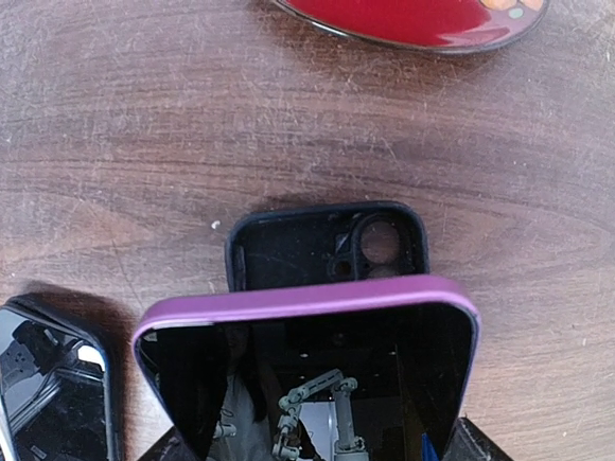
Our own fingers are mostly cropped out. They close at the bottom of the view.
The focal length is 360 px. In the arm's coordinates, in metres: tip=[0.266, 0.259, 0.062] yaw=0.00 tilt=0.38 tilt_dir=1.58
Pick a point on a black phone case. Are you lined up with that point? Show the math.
Black phone case: pixel (296, 246)
Where the gripper would land: (322, 444)
Offset right in the image ≈ -0.009 m
Offset up in the image ≈ 0.055 m
Image right, in the arm's axes = (cos(yaw), sin(yaw)) = (cos(0.00), sin(0.00)) = (1.000, 0.000)
Image up, in the arm's axes = (-sin(yaw), cos(yaw)) = (0.000, 1.000)
Move = offset right · image right + offset up · image up = -0.009 · (1.000, 0.000) + 0.055 · (0.000, 1.000) = (-0.009, 0.055) m
Goal = tip + move = (0.266, 0.259) + (-0.009, 0.055) = (0.257, 0.314) m
Length of the move = √((-0.009)² + 0.055²) = 0.056 m
Lined up (within 0.02 m)? 0.056 ≥ 0.02, so no
